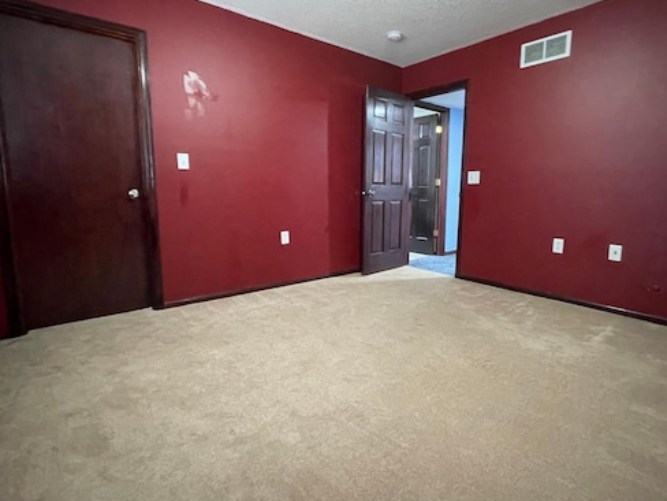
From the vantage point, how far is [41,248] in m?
2.34

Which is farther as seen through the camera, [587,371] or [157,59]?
[157,59]

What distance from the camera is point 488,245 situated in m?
3.23

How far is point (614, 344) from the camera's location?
6.56 feet

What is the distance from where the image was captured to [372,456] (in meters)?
1.23

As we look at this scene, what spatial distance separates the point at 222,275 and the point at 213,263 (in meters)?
0.13

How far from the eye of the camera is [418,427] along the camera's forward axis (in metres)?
1.36

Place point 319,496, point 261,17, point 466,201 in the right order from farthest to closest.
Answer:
point 466,201 > point 261,17 > point 319,496

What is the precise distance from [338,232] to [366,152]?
35.3 inches

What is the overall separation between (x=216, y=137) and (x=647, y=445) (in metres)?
3.11

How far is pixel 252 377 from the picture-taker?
176 cm

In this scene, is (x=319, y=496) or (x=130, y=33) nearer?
(x=319, y=496)

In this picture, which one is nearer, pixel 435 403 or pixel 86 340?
pixel 435 403

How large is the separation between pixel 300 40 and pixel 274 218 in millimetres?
1692

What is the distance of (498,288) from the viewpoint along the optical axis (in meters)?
3.17

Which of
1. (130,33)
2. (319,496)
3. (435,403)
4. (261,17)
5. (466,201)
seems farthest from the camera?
(466,201)

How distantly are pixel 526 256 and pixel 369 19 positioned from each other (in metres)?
2.52

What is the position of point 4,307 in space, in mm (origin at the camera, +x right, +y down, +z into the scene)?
(-2035, 339, 2246)

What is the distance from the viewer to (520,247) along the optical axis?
3.00 m

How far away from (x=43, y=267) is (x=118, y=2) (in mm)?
1864

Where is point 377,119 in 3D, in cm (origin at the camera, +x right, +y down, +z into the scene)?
(49, -142, 349)

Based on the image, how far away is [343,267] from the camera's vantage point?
375cm

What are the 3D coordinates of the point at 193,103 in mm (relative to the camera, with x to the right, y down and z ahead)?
(-1086, -1167, 2636)
